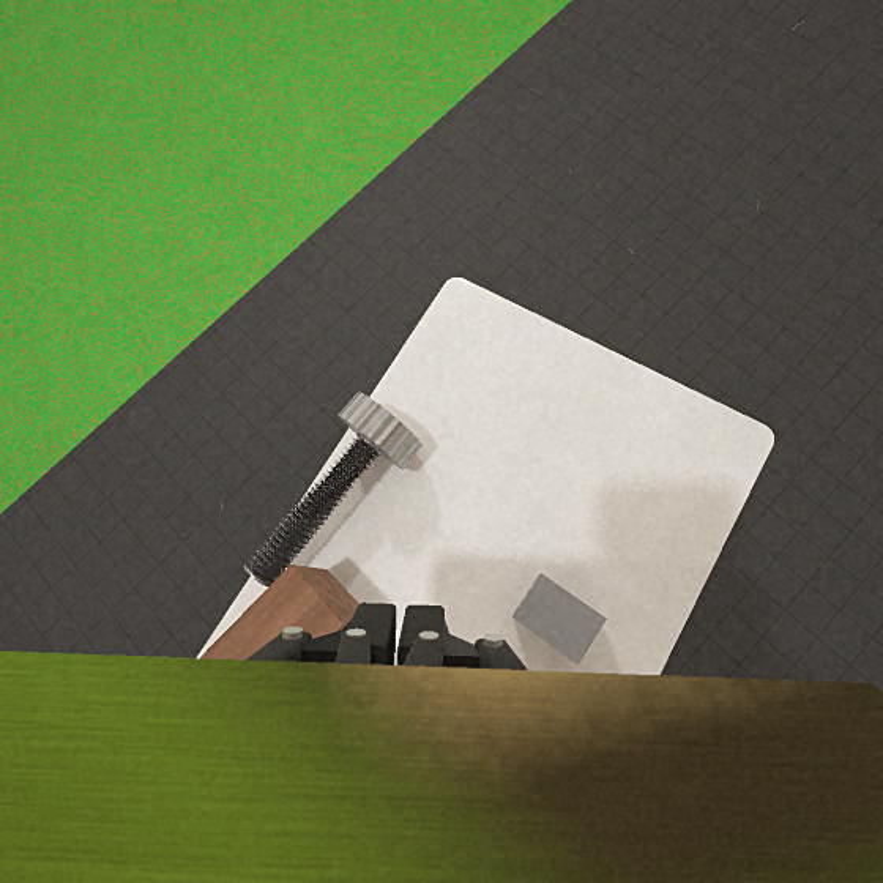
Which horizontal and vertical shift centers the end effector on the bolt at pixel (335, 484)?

1.8 inches to the left and 1.3 inches up should do it.

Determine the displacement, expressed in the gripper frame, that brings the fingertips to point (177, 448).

Move the gripper 6.1 inches to the left, 2.0 inches up and 7.5 inches forward.

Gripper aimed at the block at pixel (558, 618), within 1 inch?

nope

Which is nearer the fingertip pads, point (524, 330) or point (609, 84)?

Point (524, 330).

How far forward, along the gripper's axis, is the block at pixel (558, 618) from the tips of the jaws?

The block at pixel (558, 618): 4.7 inches.

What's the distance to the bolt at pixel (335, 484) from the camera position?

Roughly 11.7 inches.

